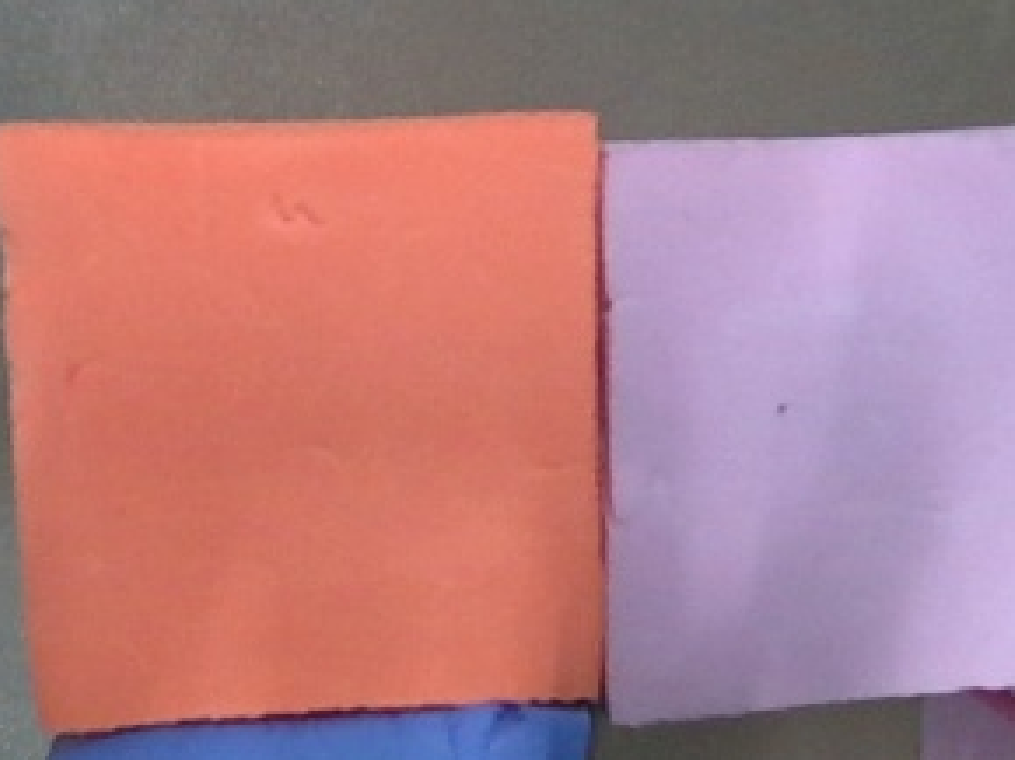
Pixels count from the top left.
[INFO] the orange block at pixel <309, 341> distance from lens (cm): 13.3
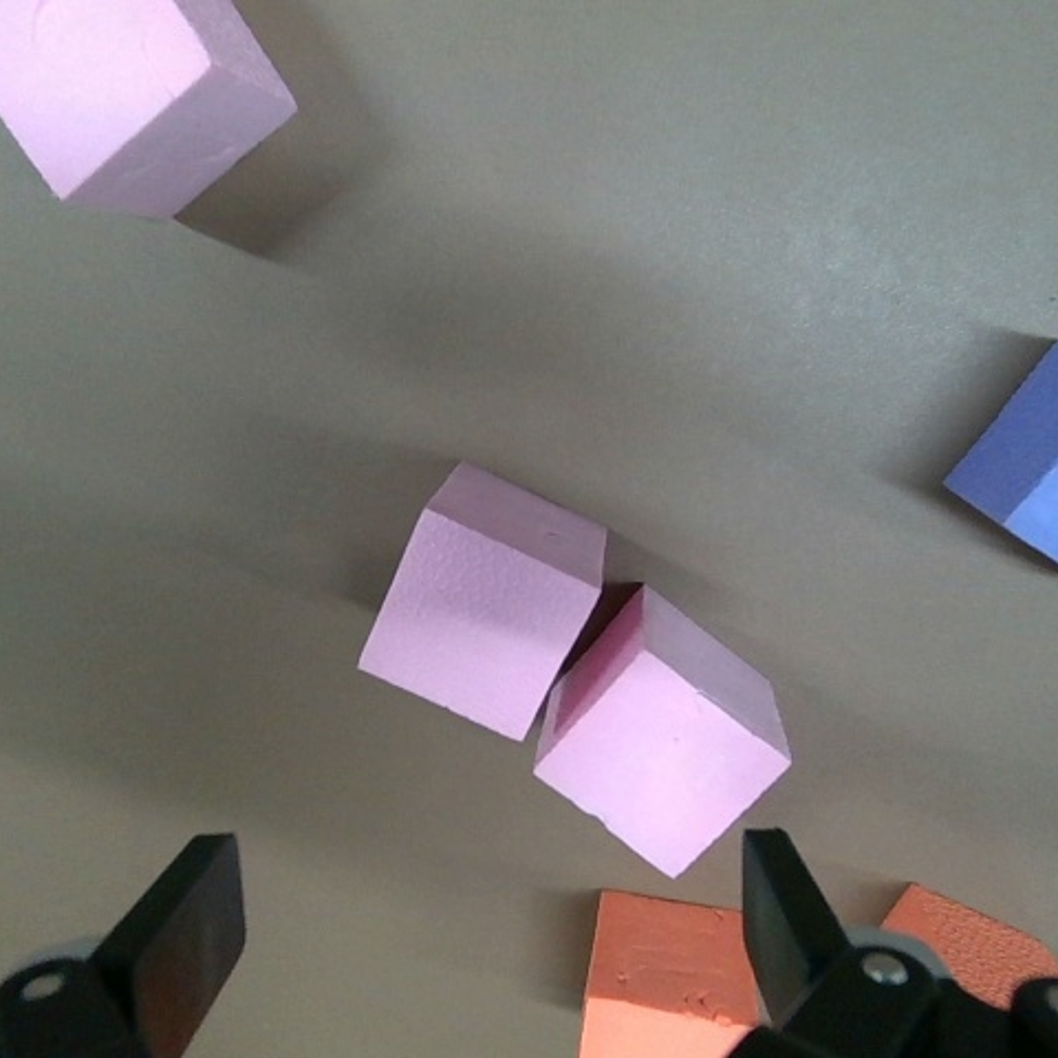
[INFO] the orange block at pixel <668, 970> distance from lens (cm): 32.0
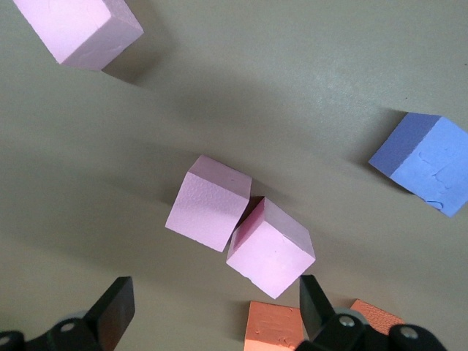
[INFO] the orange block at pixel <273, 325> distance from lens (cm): 31.4
